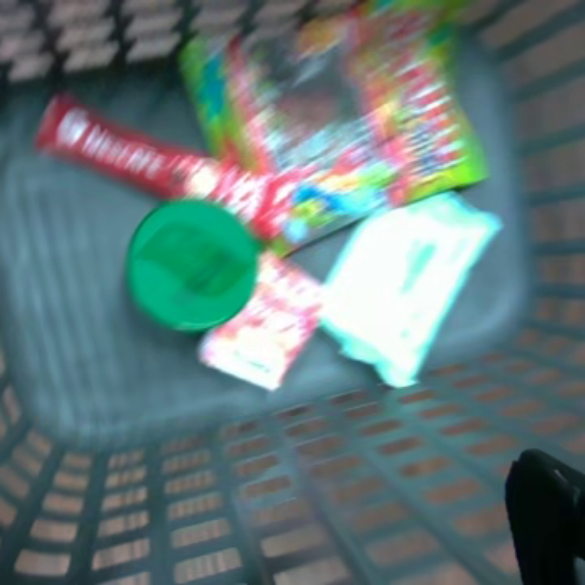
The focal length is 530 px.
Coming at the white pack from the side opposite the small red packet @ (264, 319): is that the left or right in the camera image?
right
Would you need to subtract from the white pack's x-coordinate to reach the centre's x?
yes
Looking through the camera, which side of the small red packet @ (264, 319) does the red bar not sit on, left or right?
right
